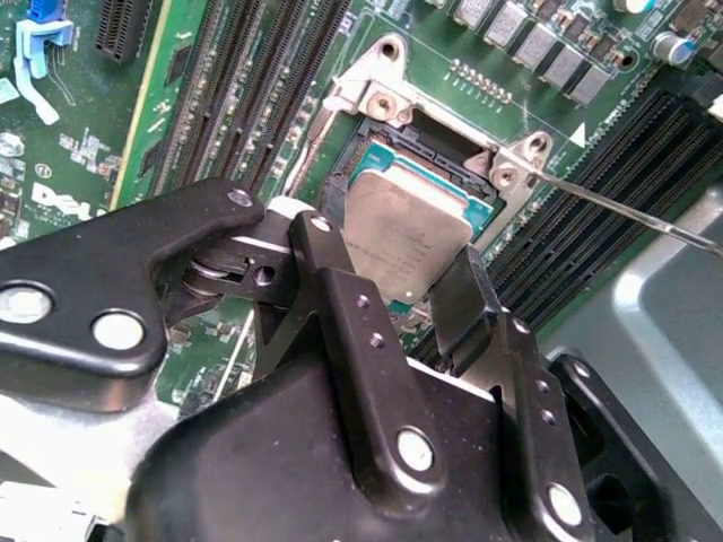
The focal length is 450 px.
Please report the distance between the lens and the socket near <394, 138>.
0.139 m

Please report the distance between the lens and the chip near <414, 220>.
0.141 m

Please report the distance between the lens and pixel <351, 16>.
0.122 m

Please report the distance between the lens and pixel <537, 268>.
0.169 m

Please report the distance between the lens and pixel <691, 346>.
0.143 m

